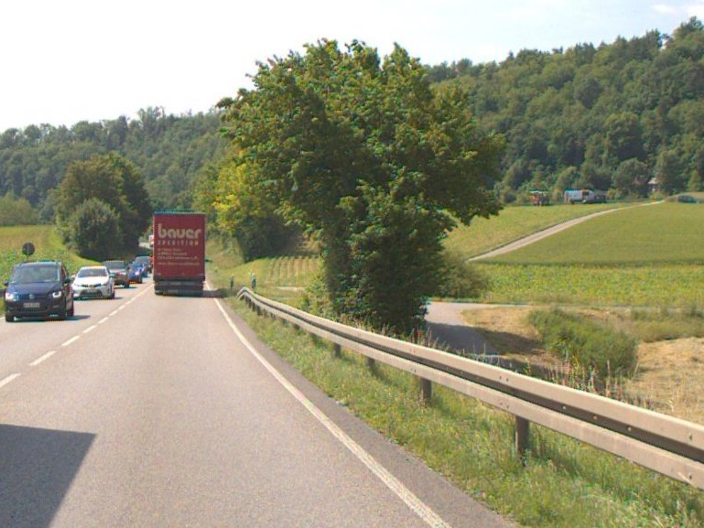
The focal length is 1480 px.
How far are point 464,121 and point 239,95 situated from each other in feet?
42.9

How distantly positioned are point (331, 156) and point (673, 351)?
982 inches

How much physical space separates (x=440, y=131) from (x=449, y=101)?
1711mm

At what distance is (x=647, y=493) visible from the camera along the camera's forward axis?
9.50m

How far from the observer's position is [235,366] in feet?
77.4

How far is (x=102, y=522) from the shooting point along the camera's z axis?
8.70 m

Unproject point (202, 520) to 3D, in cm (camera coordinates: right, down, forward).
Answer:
(-90, 149, 897)

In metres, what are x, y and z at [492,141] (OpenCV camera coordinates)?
(4.38, -3.66, 47.28)

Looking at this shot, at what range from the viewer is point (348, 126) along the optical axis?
44940 mm

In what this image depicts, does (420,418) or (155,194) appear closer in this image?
(420,418)

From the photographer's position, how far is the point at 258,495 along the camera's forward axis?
33.2ft

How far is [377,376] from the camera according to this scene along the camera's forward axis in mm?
18955

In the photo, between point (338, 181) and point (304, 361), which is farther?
point (338, 181)

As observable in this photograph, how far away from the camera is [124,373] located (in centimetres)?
2111

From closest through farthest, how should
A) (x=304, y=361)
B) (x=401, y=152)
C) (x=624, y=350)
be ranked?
(x=304, y=361) < (x=401, y=152) < (x=624, y=350)

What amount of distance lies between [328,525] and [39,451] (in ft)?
13.3

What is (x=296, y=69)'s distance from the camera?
164 ft

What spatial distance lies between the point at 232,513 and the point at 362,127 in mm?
40502

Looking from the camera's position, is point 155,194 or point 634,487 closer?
point 634,487

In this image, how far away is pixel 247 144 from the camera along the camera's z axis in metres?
56.1

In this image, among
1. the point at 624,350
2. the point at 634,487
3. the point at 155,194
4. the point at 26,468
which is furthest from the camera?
the point at 155,194

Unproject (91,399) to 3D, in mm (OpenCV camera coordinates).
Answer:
(-3052, 1514, 17135)

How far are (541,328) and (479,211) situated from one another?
21162 mm
